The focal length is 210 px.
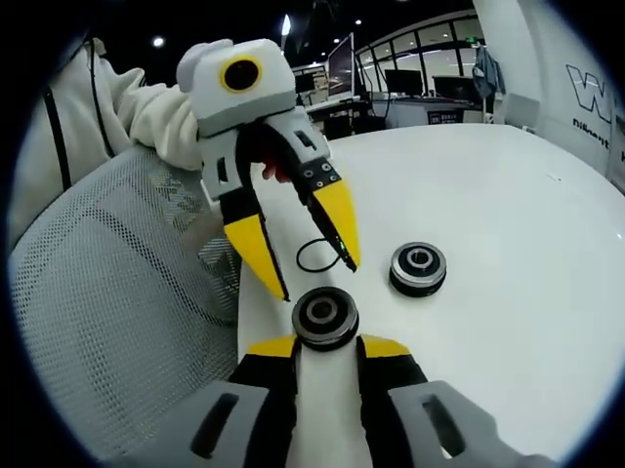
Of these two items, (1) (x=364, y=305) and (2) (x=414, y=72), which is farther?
(2) (x=414, y=72)

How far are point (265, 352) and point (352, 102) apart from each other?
689 mm

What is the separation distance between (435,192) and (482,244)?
0.341 ft

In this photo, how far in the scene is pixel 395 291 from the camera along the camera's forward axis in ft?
0.467

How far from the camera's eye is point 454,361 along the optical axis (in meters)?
0.089

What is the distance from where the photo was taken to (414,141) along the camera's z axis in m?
0.418

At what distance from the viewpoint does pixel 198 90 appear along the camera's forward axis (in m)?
0.092

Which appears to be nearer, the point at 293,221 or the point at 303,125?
the point at 303,125

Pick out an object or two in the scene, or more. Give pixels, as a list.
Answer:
- desk (508,224)

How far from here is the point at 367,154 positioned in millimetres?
389

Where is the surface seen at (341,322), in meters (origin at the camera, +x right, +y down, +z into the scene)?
(0.011, 0.049, 0.115)

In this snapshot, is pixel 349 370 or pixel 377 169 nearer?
pixel 349 370

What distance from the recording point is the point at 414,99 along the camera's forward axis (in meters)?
1.736

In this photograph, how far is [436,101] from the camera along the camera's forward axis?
1.548 meters

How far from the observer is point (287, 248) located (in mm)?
210

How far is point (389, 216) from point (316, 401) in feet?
0.603

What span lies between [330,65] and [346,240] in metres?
0.928

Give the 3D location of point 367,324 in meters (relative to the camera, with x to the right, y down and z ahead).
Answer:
(0.030, 0.056, 0.127)
